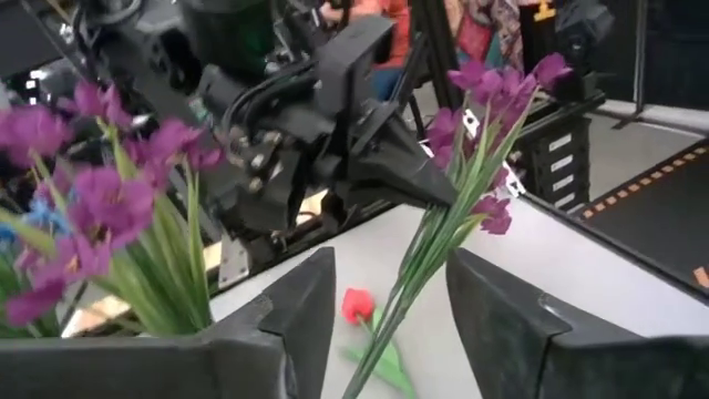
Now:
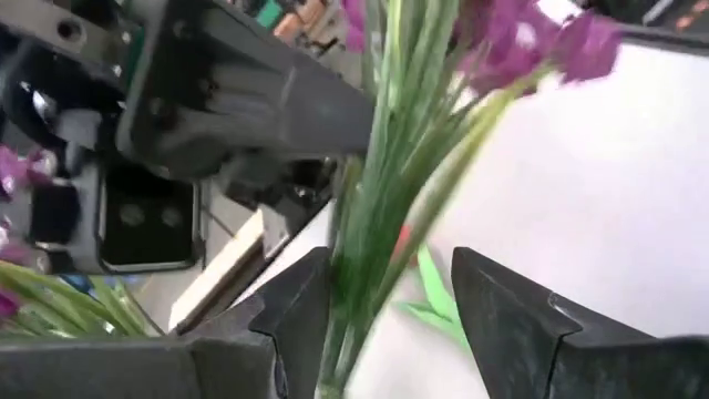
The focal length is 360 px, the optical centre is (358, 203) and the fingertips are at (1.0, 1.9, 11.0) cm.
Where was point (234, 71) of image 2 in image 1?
[390, 145]
